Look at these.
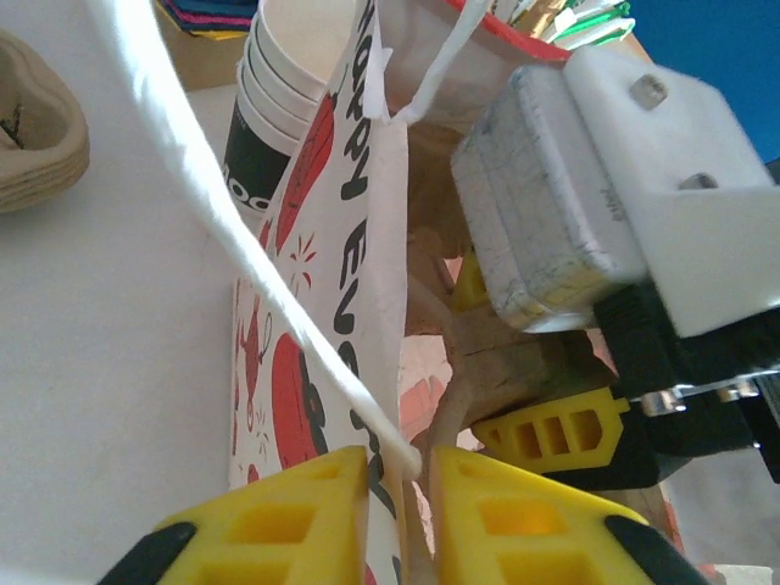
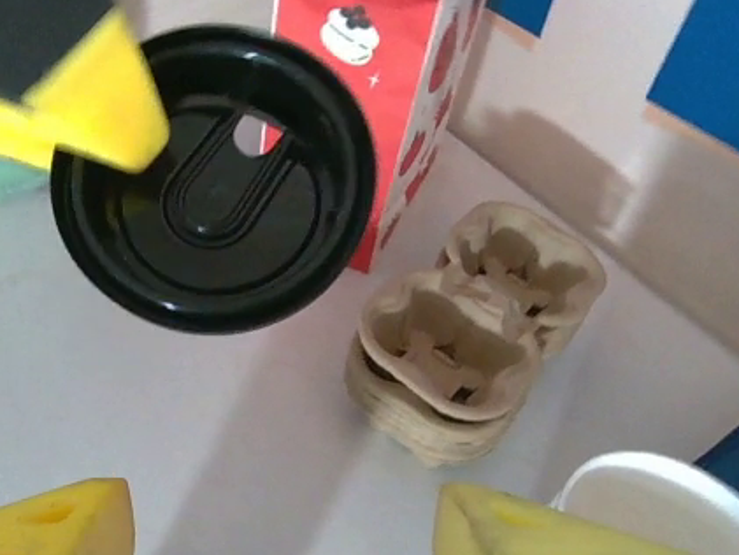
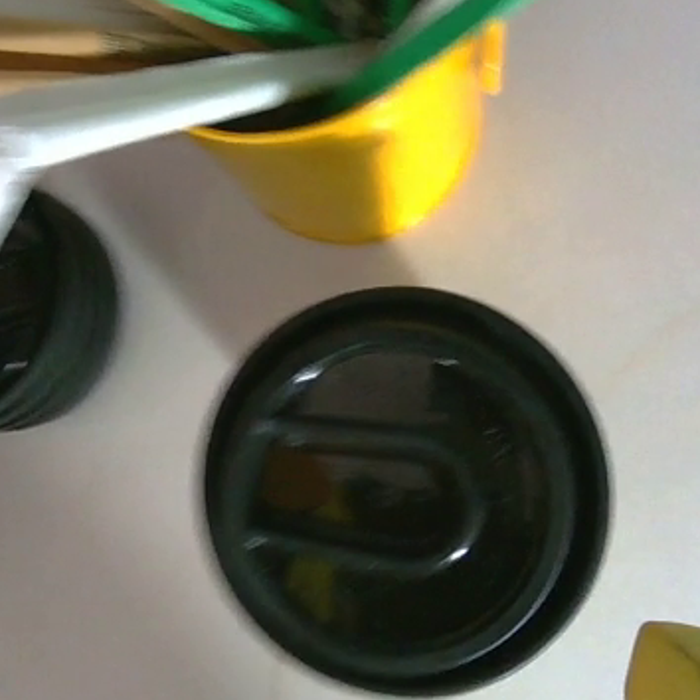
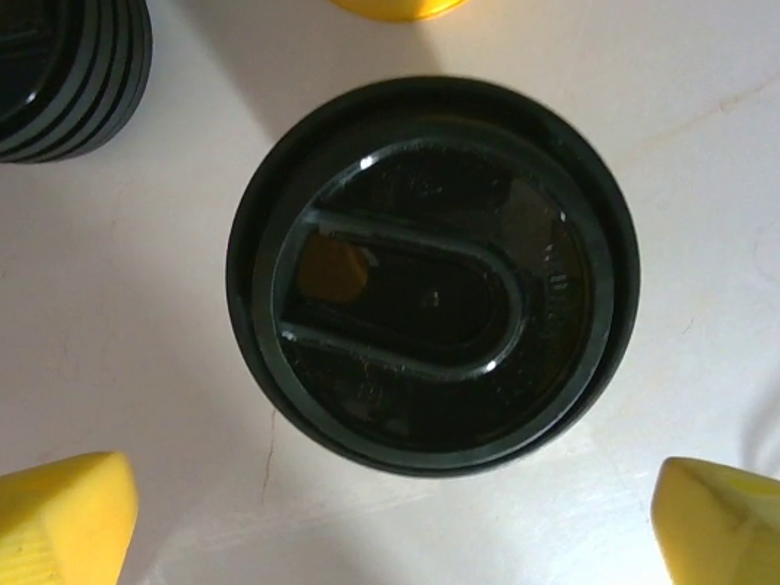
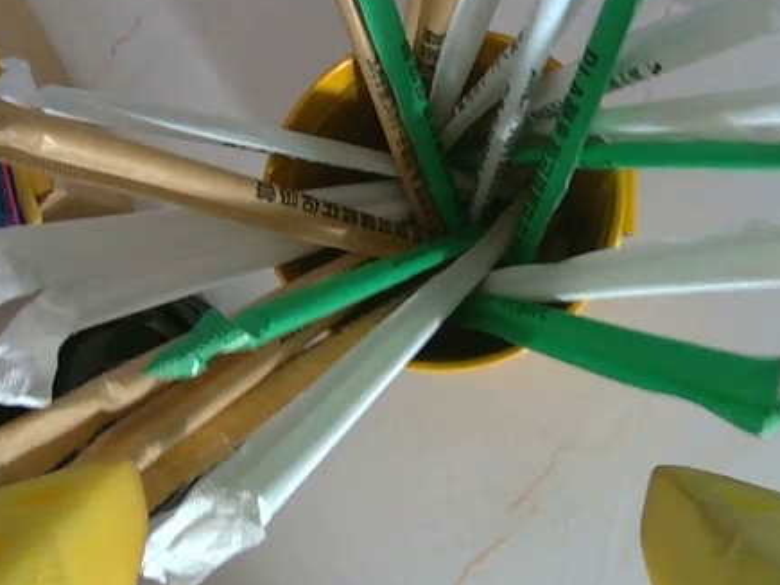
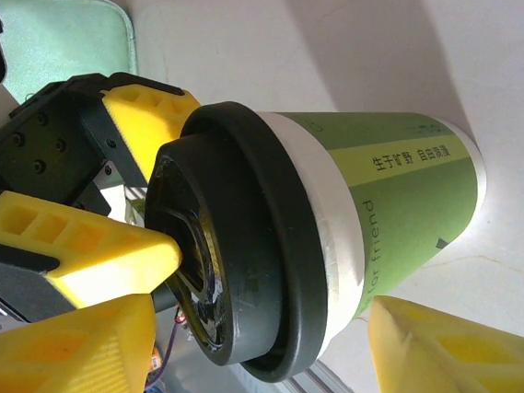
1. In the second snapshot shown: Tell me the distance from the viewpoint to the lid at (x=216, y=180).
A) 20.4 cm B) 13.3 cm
A
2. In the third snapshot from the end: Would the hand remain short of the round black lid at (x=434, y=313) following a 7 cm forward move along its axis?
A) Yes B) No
B
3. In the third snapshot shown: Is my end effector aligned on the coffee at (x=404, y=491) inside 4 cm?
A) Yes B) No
A
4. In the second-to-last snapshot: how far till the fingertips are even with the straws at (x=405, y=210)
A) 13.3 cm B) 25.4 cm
A
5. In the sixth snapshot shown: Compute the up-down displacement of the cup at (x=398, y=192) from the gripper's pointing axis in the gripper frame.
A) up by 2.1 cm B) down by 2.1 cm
A
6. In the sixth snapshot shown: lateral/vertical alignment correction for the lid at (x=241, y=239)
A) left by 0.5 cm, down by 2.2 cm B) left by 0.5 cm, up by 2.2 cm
B
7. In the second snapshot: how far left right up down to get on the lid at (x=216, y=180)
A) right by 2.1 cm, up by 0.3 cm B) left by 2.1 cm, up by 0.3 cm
B
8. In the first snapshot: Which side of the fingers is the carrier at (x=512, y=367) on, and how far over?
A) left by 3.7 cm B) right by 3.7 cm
B
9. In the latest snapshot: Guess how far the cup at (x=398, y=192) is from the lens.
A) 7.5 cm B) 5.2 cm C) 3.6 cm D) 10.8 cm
D
